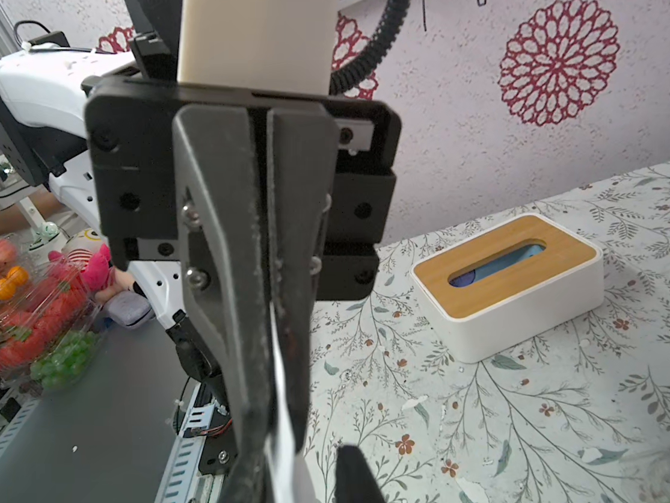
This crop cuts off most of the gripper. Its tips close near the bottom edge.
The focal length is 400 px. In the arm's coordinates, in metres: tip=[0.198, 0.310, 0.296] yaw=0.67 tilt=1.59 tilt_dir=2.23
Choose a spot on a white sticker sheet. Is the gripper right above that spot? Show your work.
White sticker sheet: at (292, 488)
Where the gripper would land: (303, 470)
Gap right in the picture ≈ 0.002 m
Gap up in the picture ≈ -0.013 m
Picture right, in the arm's axes = (cos(yaw), sin(yaw)) = (cos(0.67), sin(0.67)) = (0.784, 0.621)
Picture up, in the arm's axes = (-sin(yaw), cos(yaw)) = (-0.621, 0.784)
Move = gap right × picture right + gap up × picture up = 0.002 × (0.784, 0.621) + (-0.013) × (-0.621, 0.784) = (0.010, -0.009) m
Target = tip + move = (0.198, 0.310) + (0.010, -0.009) = (0.208, 0.301) m
Distance to move = √(0.010² + (-0.009)²) = 0.013 m
Lined up (within 0.02 m)? 0.013 < 0.02, so yes
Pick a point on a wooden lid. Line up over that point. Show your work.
Wooden lid: at (509, 274)
Where the gripper would land: (303, 470)
Gap right in the picture ≈ 0.168 m
Gap up in the picture ≈ 0.328 m
Picture right, in the arm's axes = (cos(yaw), sin(yaw)) = (cos(0.67), sin(0.67)) = (0.784, 0.621)
Picture up, in the arm's axes = (-sin(yaw), cos(yaw)) = (-0.621, 0.784)
Move = gap right × picture right + gap up × picture up = 0.168 × (0.784, 0.621) + 0.328 × (-0.621, 0.784) = (-0.072, 0.361) m
Target = tip + move = (0.198, 0.310) + (-0.072, 0.361) = (0.126, 0.671) m
Distance to move = √((-0.072)² + 0.361²) = 0.368 m
Lined up before the move (within 0.02 m)? 0.368 ≥ 0.02, so no
